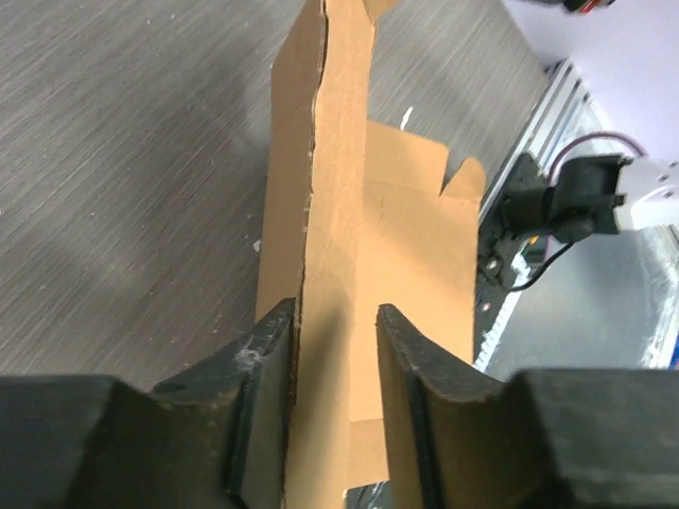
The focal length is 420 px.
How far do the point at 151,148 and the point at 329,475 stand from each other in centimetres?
28.6

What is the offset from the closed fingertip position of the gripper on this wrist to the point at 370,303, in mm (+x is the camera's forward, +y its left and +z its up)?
(278, -34, -31)

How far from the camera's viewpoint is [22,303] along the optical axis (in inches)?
11.13

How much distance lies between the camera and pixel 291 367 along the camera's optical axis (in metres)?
0.143

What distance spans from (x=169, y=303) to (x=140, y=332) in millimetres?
30

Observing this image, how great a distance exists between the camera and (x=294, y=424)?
5.48 inches

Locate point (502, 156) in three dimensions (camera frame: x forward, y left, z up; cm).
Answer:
(57.0, -22.3, 13.8)

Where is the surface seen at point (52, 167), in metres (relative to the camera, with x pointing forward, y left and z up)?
(0.295, 0.206, 0.064)

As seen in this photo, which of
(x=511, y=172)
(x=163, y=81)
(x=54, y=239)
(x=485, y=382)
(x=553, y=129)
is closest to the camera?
(x=485, y=382)

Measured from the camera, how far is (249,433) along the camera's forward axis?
0.080 metres

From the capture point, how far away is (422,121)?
49.0 centimetres

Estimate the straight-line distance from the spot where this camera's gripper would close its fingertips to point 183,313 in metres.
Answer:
0.229

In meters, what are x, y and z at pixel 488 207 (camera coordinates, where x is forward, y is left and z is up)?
(0.538, -0.192, 0.064)

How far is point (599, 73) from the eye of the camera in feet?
2.179

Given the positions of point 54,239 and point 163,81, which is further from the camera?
point 163,81

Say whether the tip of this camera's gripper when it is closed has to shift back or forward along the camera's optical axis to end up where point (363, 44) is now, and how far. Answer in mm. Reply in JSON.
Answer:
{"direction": "forward", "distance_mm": 22}

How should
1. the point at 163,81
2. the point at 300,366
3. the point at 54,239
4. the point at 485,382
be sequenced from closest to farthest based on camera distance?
the point at 485,382 < the point at 300,366 < the point at 54,239 < the point at 163,81

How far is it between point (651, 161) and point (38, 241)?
549 millimetres

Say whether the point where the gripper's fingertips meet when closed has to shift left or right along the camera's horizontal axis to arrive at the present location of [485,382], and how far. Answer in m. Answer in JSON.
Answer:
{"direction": "right", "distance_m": 0.029}

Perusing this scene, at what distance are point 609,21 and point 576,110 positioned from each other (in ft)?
0.424

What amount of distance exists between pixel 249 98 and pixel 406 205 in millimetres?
196

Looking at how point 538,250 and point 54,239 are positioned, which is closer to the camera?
point 54,239

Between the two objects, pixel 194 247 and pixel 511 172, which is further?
pixel 511 172

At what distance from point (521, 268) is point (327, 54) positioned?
0.491 meters

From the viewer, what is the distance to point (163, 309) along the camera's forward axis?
0.332 metres

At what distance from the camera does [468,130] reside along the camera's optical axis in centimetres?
53.4

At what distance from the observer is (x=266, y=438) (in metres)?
0.099
